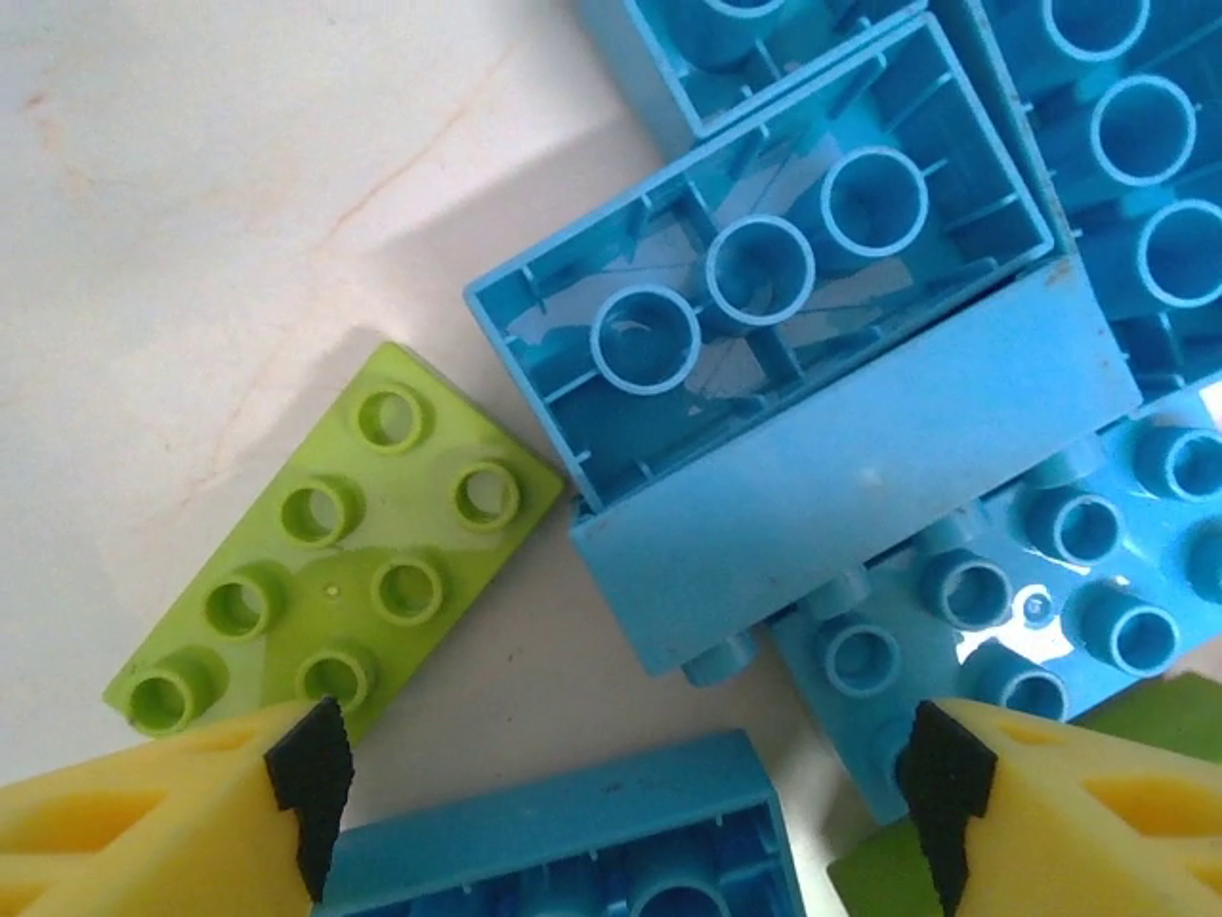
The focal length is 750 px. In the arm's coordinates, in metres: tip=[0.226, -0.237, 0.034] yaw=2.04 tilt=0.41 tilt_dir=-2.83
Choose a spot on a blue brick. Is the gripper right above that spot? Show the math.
Blue brick: at (571, 853)
Where the gripper would land: (615, 684)
Gap right in the picture ≈ -0.007 m
Gap up in the picture ≈ -0.013 m
Picture right, in the arm's axes = (cos(yaw), sin(yaw)) = (cos(2.04), sin(2.04)) = (-0.452, 0.892)
Picture up, in the arm's axes = (-sin(yaw), cos(yaw)) = (-0.892, -0.452)
Move = gap right · picture right + gap up · picture up = -0.007 · (-0.452, 0.892) + (-0.013) · (-0.892, -0.452) = (0.015, 0.000) m
Target = tip + move = (0.226, -0.237) + (0.015, 0.000) = (0.241, -0.237) m
Distance to move = √(0.015² + 0.000²) = 0.015 m
Lined up (within 0.02 m)? 0.015 < 0.02, so yes
